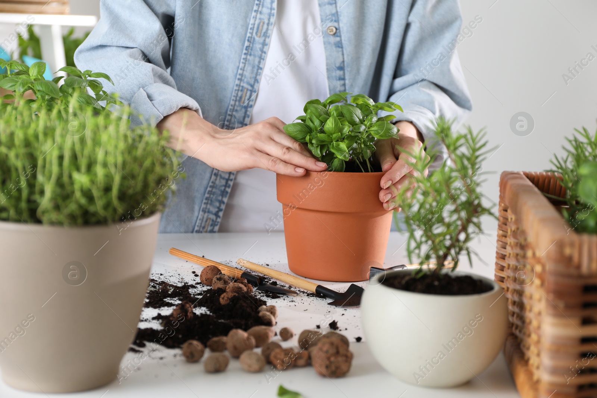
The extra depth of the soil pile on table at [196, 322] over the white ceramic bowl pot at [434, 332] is 4.8 inches.
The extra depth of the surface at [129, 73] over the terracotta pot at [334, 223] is 7.6 inches.
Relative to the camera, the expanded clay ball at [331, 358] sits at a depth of 23.2 inches.
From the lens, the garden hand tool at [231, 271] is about 33.0 inches away.
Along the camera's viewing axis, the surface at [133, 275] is 21.6 inches out.
